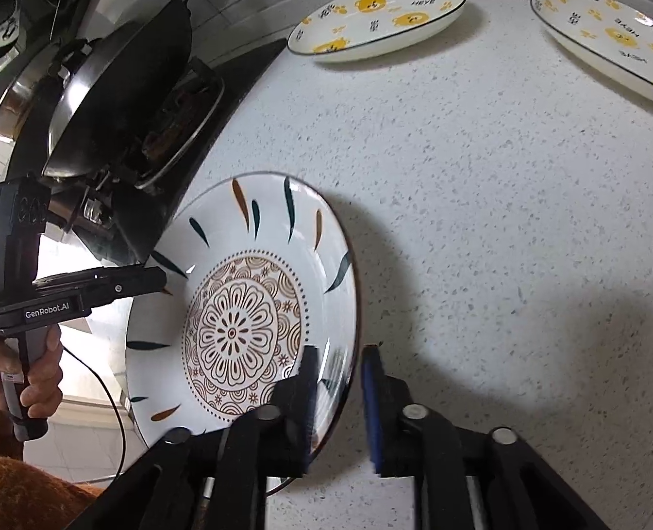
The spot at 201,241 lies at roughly 19 centimeters from the camera.
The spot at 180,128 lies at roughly 31 centimeters from the camera.
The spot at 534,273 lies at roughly 10 centimeters from the camera.
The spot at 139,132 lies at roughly 32 centimeters from the camera.
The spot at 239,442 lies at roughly 6 centimeters from the camera.
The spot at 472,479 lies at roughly 5 centimeters from the camera.
